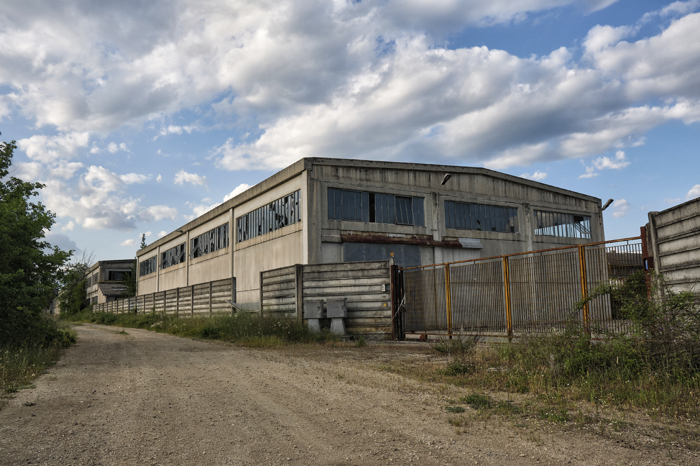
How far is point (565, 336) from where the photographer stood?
7.17 m

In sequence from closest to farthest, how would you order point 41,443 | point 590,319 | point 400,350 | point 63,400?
point 41,443 < point 63,400 < point 590,319 < point 400,350

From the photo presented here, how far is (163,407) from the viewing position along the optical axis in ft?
18.6

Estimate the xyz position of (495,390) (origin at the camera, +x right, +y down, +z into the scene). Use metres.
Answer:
(1.94, 2.10, 6.33)

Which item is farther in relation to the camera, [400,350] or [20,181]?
[20,181]

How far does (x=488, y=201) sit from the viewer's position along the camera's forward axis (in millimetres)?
24484

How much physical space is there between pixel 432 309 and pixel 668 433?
9.10 m

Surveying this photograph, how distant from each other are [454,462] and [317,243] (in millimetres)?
15582

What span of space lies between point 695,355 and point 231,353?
29.5 feet

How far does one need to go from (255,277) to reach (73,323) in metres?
19.9

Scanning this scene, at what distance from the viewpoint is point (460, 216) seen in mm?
23438

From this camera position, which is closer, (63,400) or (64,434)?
(64,434)

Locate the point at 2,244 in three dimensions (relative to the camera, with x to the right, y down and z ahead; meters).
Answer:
(-7.77, 0.26, 10.61)

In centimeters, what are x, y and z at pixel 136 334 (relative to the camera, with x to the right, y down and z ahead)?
(-894, 425, 1991)

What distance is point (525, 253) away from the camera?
1046 centimetres

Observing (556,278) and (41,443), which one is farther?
(556,278)

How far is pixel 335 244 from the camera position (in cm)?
1956

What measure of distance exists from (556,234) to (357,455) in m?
25.6

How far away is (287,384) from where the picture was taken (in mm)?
7039

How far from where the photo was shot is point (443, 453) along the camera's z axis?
3936 mm

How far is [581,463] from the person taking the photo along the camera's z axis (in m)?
3.65

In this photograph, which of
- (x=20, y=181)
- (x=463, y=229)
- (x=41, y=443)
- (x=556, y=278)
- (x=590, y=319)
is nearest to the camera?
(x=41, y=443)

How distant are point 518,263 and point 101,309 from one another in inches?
1757
